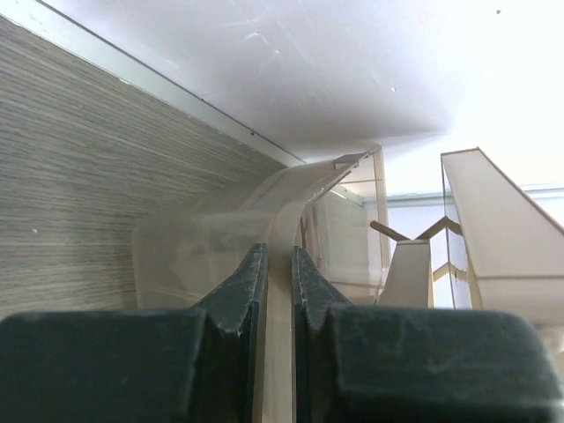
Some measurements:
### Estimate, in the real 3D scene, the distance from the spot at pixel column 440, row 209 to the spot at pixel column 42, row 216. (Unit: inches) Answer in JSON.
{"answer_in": 34.1}

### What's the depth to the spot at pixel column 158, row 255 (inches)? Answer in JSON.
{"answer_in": 9.0}

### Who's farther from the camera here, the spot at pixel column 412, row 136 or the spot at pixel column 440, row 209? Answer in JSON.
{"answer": "spot at pixel column 440, row 209"}

